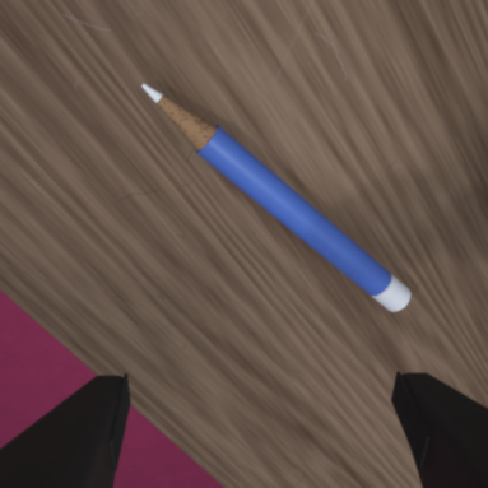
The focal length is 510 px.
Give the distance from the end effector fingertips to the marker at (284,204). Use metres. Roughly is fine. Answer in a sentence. Measured at the fingertips, my distance to the marker at (284,204) is 0.09 m.
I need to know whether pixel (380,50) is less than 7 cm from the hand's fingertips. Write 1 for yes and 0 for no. 0
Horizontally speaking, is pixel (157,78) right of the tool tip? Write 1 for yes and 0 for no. 0
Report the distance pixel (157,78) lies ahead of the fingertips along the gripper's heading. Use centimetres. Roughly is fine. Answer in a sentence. In the gripper's forward direction, the gap from the tips to pixel (157,78) measures 10 cm.
